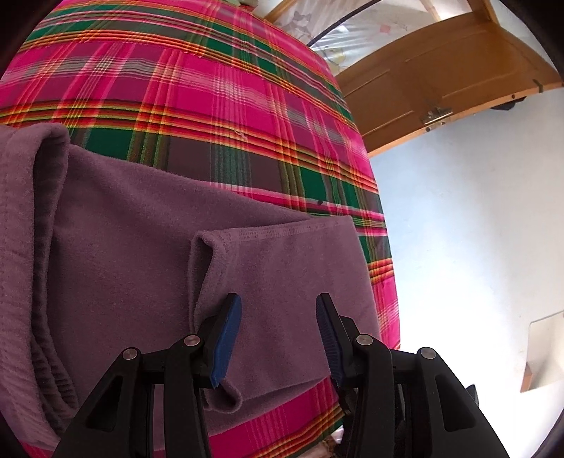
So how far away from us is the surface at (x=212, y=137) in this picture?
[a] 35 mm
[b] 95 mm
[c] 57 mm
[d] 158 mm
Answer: [d] 158 mm
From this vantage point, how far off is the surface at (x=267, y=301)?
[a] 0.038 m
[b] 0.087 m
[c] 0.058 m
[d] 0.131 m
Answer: [d] 0.131 m
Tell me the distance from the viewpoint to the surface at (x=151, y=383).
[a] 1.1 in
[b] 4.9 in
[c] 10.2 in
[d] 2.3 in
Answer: [d] 2.3 in
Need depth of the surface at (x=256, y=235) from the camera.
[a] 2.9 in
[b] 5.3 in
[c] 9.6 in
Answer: [b] 5.3 in
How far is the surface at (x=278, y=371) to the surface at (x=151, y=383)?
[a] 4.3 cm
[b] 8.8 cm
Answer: [b] 8.8 cm
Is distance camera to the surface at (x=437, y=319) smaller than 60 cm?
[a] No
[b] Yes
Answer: [a] No
